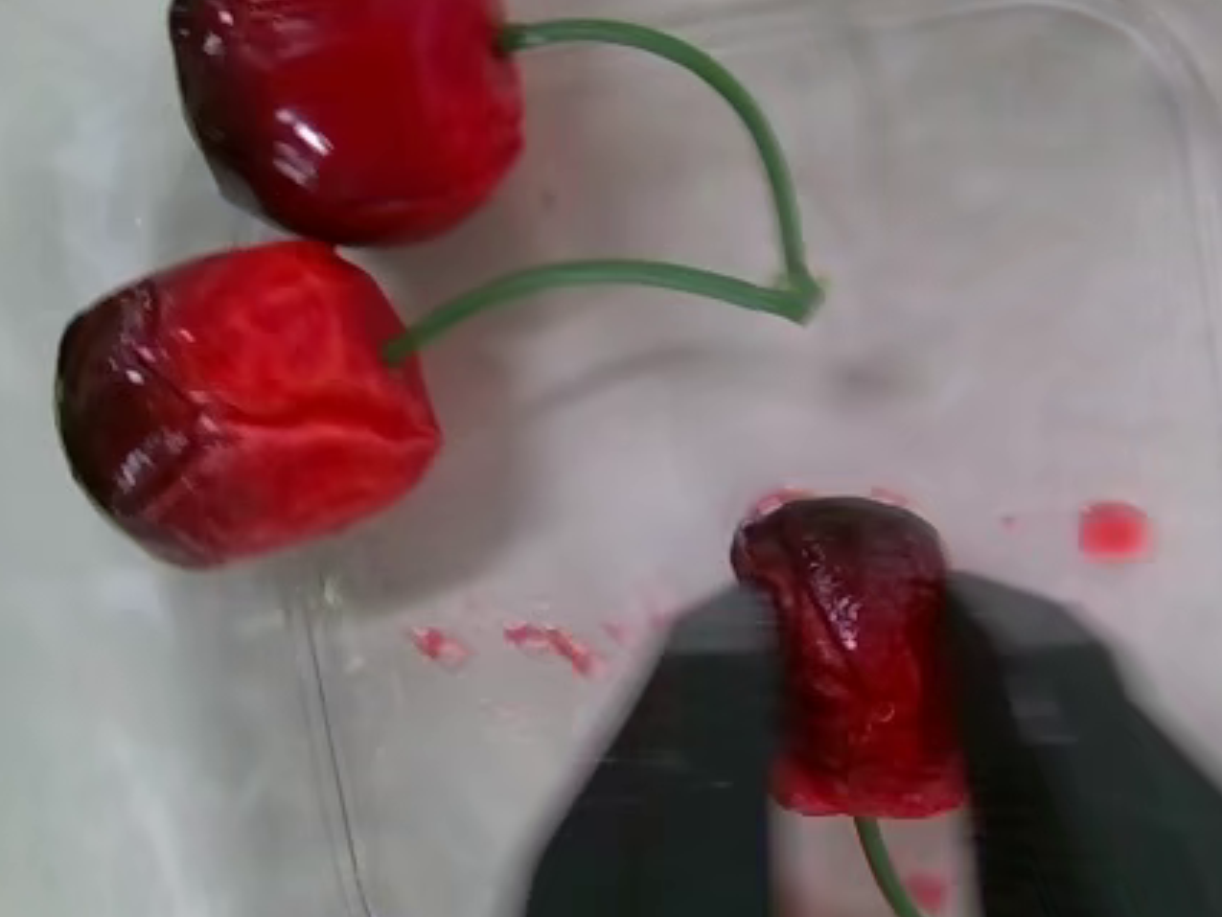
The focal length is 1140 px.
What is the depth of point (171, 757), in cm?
13.3
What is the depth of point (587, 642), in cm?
12.7
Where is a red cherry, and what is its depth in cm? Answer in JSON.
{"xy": [234, 415], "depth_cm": 10.4}
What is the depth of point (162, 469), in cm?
10.5
